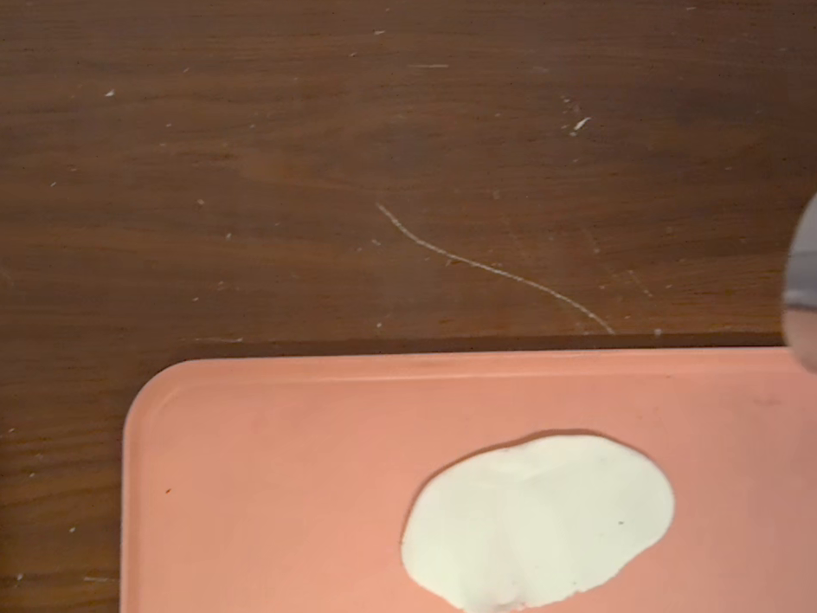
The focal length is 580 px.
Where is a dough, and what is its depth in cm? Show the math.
Location: (530, 523)
Endpoints: (401, 558), (671, 487)
Size in pixels = √((671 − 401)² + (558 − 487)²) = 279 px
Actual size ≈ 14.1 cm
Depth = focal length × actual size ÷ size in pixels = 580 × 14.1 ÷ 279 = 29.3 cm
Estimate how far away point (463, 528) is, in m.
0.281
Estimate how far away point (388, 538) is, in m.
0.280
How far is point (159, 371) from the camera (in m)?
0.288
